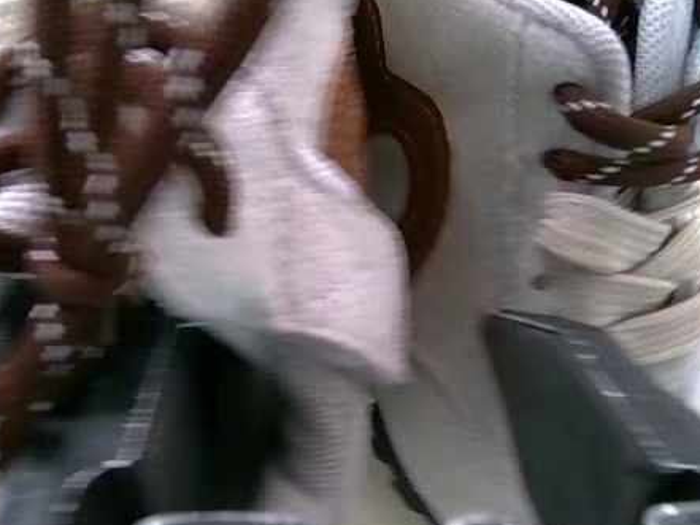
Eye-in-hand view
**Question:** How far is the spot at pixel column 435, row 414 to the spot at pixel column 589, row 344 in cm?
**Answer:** 5.8 centimetres

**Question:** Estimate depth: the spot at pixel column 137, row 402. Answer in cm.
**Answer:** 6.3 centimetres

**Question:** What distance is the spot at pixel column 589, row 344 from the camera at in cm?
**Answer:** 8.3 centimetres

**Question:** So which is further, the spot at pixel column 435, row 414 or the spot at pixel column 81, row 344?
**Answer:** the spot at pixel column 435, row 414

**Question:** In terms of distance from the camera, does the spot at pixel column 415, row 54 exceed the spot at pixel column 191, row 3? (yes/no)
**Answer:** yes

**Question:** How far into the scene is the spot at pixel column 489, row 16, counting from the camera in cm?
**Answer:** 9.9 centimetres

